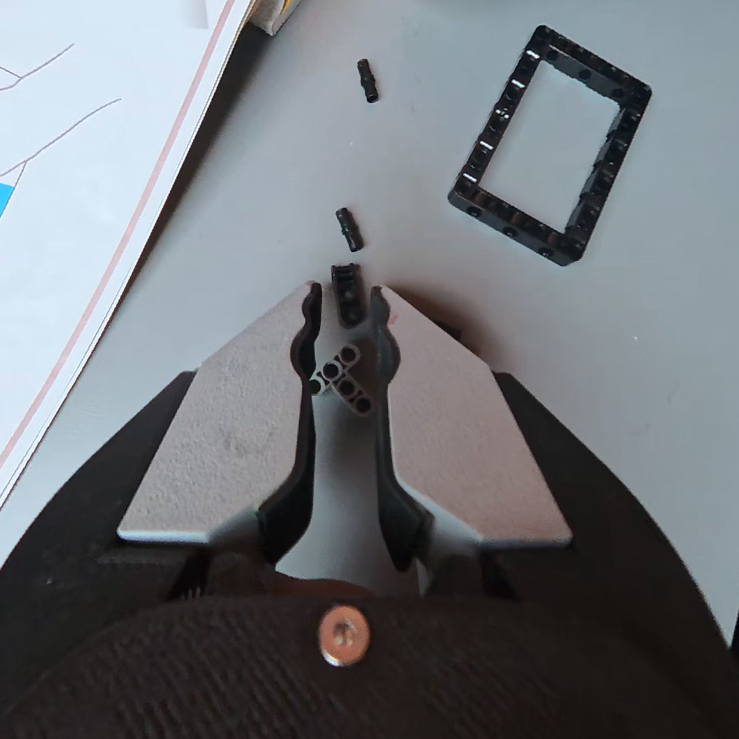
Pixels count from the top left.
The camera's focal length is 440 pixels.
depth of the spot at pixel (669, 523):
6.9 in.
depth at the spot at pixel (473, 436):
3.2 in.
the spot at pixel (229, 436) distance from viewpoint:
3.1 in.
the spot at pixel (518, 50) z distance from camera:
7.0 in.
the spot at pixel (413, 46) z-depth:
6.7 in.
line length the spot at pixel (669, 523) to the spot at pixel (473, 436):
5.4 in.
